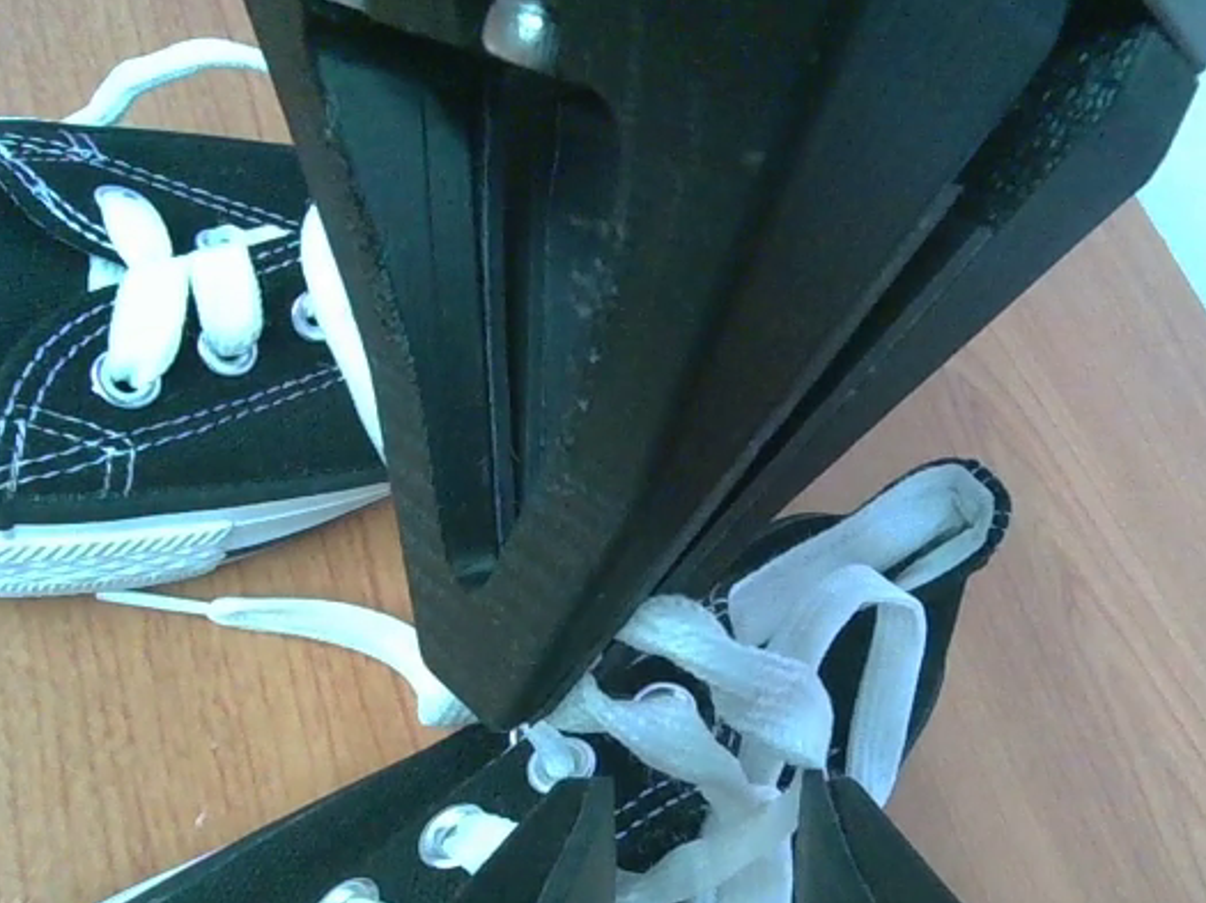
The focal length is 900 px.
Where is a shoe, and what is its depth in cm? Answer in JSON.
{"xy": [159, 428], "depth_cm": 14.3}
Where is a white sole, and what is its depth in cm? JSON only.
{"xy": [21, 561], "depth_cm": 13.9}
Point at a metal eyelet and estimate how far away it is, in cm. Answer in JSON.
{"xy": [125, 396], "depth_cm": 14.0}
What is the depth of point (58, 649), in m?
0.154
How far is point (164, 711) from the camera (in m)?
0.158
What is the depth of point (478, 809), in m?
0.126
